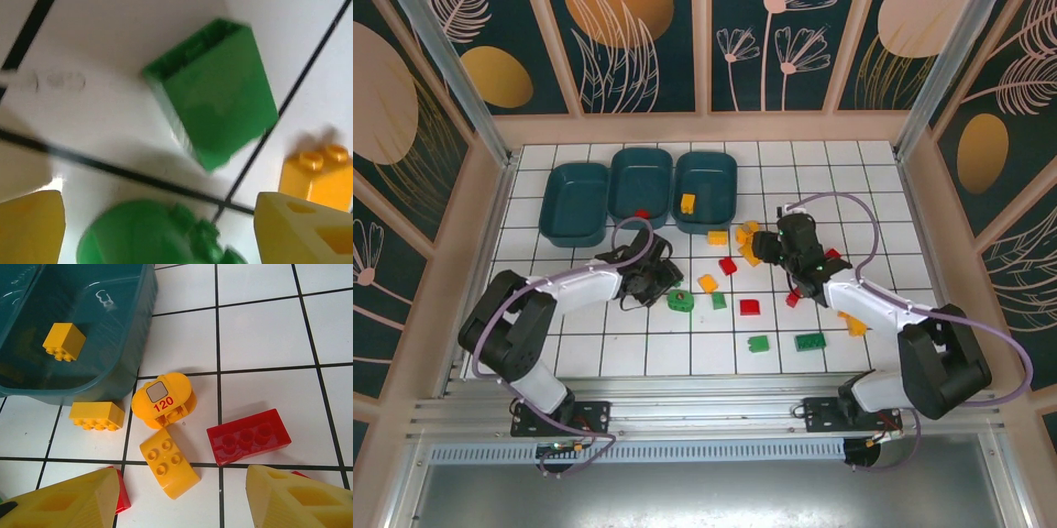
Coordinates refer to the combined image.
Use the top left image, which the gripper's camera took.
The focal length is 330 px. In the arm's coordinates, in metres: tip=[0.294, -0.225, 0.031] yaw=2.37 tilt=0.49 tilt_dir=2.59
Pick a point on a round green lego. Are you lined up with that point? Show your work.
Round green lego: pixel (156, 252)
Spot straight below the gripper: (128, 167)
Gap right in the picture ≈ -0.002 m
Gap up in the picture ≈ -0.016 m
Picture right, in the arm's axes = (cos(yaw), sin(yaw)) = (cos(2.37), sin(2.37)) = (-0.717, 0.697)
Picture up, in the arm's axes = (-sin(yaw), cos(yaw)) = (-0.697, -0.717)
Move = gap right * picture right + gap up * picture up = -0.002 * (-0.717, 0.697) + (-0.016) * (-0.697, -0.717) = (0.013, 0.010) m
Goal = tip + move = (0.294, -0.225) + (0.013, 0.010) = (0.307, -0.215) m
Length of the move = sqrt(0.013^2 + 0.010^2) = 0.016 m
Lined up (within 0.02 m)? 0.016 < 0.02, so yes
